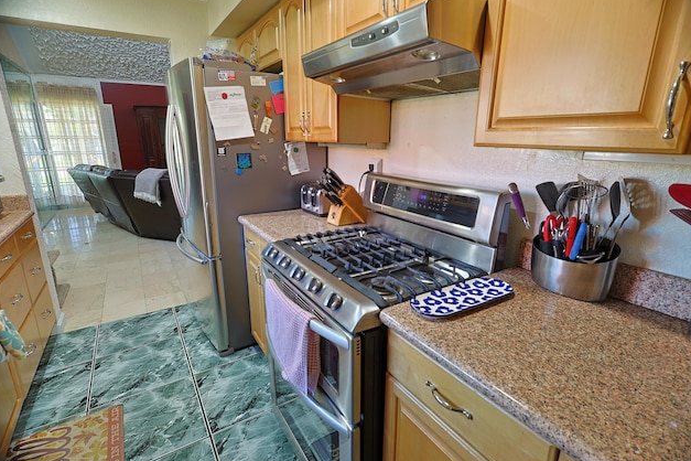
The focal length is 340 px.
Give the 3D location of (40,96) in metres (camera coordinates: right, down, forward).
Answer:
(-5.59, -2.45, 6.29)

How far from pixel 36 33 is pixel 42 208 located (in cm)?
404

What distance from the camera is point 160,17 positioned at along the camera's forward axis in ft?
8.63

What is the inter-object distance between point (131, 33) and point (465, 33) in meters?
2.71

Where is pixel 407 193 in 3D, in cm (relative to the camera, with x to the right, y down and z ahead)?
(28, -17, 155)

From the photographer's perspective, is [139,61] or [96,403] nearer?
[96,403]

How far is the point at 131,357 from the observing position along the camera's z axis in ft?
7.05

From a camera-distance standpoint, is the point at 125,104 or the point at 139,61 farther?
the point at 125,104

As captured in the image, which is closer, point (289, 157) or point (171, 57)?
point (289, 157)

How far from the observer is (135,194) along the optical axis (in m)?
4.27

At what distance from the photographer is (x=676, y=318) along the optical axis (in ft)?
3.03

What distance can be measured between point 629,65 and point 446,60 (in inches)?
19.2

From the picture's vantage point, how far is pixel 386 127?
1800 mm

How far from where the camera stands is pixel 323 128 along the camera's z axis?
5.68ft

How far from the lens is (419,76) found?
46.9 inches

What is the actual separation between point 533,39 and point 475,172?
0.62 meters

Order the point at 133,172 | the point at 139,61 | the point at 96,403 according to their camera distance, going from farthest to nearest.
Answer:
the point at 139,61
the point at 133,172
the point at 96,403

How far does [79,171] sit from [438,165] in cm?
577

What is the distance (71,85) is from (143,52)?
300 centimetres

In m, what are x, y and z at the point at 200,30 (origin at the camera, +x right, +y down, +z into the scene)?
(-1.19, -1.63, 2.79)

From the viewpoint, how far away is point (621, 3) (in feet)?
2.27

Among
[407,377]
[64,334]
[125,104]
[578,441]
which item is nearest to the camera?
[578,441]

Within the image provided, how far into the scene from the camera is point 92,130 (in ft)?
22.5
